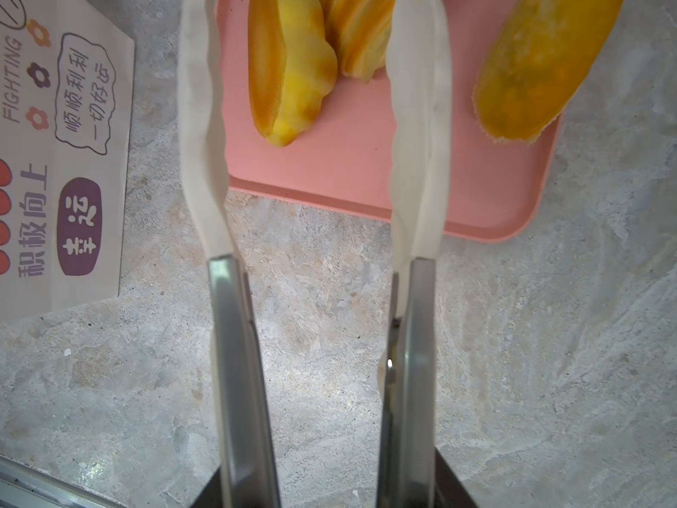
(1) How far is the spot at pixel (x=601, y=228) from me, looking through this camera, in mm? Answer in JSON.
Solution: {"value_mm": 228}
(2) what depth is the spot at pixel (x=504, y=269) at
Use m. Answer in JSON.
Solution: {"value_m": 0.234}
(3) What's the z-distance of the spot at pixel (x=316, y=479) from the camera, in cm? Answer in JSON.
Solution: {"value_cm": 25.2}
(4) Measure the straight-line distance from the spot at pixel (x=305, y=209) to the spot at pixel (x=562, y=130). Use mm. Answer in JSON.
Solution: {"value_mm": 207}
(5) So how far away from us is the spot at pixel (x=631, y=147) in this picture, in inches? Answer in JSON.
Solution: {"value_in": 8.9}
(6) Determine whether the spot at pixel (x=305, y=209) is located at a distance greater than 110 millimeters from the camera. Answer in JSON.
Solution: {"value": true}
